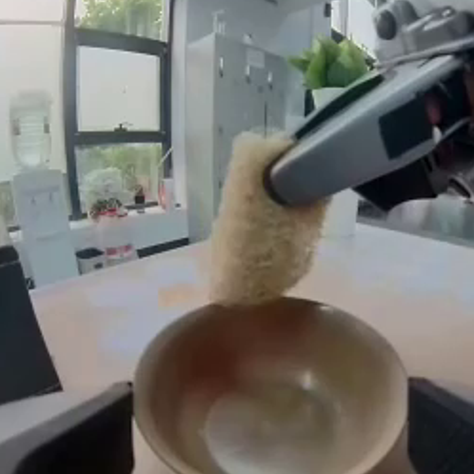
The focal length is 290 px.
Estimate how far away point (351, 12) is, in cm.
431.9
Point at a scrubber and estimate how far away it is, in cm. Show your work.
Pixel: (261, 231)
Opposite edges: (219, 211), (320, 235)
Size in pixels = sqrt((320 - 219)^2 + (235 - 211)^2) = 104 px
Actual size ≈ 5.4 cm
Depth = focal length * actual size / size in pixels = 290 * 5.4 / 104 = 15.1 cm
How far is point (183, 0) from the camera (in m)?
2.095
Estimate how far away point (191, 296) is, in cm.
27.0
